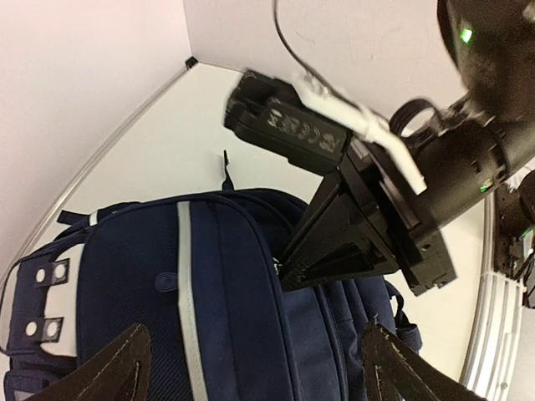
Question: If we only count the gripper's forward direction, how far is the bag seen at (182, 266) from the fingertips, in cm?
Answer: Close to 8.2 cm.

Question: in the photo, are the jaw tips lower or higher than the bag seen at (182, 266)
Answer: In the photo, the jaw tips appear lower than the bag seen at (182, 266).

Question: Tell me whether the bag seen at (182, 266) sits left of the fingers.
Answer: Yes

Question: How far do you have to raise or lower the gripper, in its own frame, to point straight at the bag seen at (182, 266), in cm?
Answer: The gripper should go 3.5 cm down.

